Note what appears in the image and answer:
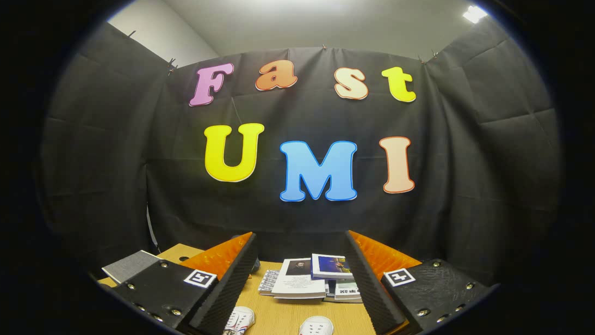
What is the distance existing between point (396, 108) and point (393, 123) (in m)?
0.107

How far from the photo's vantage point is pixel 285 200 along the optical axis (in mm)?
808

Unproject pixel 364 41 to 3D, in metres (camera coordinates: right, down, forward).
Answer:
(0.802, -1.743, 1.520)

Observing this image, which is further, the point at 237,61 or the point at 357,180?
the point at 237,61

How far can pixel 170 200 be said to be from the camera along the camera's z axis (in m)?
0.889

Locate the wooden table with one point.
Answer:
[280,323]

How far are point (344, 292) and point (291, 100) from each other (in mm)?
963

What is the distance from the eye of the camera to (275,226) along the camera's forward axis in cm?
80.6

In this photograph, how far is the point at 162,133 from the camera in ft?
3.054

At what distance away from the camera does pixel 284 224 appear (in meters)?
0.802

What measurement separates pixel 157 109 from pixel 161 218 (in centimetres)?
89.9

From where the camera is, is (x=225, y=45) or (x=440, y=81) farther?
(x=225, y=45)

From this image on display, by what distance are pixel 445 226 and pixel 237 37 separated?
9.674 feet

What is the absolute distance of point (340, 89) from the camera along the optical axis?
0.816 m

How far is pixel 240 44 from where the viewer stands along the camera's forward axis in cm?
174.3

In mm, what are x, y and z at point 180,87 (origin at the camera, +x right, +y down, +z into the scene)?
(-850, -652, 956)

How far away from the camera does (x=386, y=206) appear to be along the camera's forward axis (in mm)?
760

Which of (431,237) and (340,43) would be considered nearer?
(431,237)
